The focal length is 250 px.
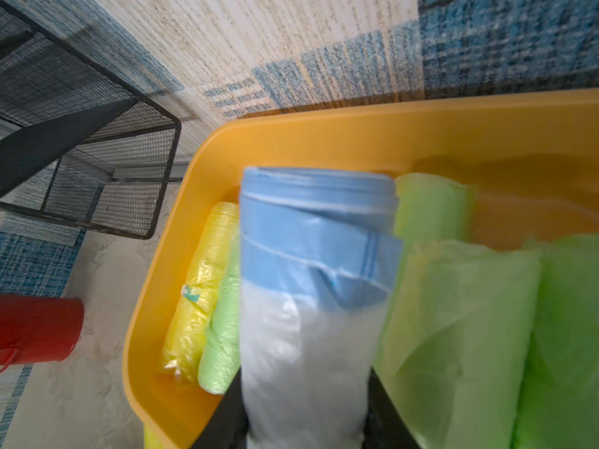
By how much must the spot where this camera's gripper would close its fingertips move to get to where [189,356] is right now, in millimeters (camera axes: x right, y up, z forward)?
(-99, -59, 130)

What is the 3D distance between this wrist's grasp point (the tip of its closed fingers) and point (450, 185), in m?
0.134

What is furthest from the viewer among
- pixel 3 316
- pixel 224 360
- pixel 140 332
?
pixel 3 316

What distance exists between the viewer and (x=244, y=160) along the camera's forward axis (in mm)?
282

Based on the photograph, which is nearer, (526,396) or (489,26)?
(526,396)

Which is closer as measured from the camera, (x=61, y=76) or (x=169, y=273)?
(x=169, y=273)

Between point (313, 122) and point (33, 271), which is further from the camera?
point (33, 271)

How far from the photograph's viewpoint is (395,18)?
149mm

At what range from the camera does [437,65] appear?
0.551ft

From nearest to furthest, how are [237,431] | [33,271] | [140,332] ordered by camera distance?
[237,431], [140,332], [33,271]

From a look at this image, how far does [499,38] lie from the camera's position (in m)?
0.143

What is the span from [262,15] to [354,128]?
95 mm

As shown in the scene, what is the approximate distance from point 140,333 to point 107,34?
0.249 metres

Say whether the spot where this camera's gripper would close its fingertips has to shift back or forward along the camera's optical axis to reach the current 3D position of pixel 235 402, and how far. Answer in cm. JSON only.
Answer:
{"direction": "back", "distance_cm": 2.7}

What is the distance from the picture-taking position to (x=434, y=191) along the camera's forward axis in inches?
6.29

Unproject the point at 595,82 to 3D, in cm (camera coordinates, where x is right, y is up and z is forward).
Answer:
(18.0, 8.0, 15.1)

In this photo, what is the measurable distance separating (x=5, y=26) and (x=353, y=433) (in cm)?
30.8

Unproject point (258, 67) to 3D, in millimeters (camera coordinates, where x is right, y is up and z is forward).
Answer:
(-34, 123, 211)

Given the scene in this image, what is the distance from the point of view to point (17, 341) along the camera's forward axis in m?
0.352

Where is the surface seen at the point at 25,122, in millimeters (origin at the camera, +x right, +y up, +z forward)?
(-443, 154, 410)

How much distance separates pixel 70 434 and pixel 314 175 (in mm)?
512

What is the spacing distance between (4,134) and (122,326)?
364 millimetres

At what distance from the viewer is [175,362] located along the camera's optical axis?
227 mm

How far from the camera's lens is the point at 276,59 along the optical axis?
0.199 m

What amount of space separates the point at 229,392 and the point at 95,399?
1.373 ft

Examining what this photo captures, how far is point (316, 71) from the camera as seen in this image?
0.653ft

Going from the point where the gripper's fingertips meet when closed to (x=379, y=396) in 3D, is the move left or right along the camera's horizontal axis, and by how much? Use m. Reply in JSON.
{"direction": "right", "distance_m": 0.021}
